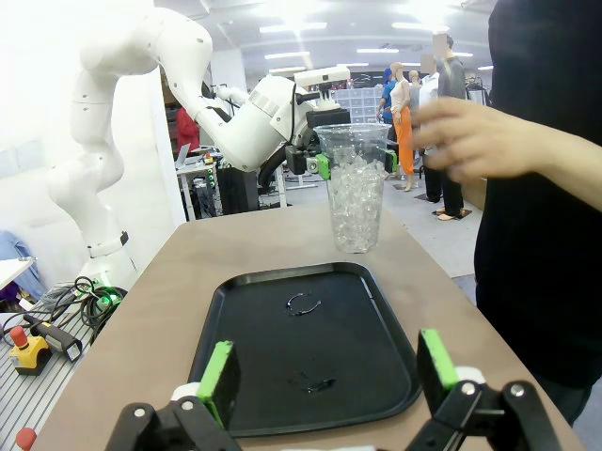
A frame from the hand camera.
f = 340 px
| camera range to the tray at pixel (263, 377) | 0.37 m |
| point (484, 51) vs point (229, 274) farther | point (484, 51) |
| point (9, 306)-point (277, 47) closer to camera | point (9, 306) |
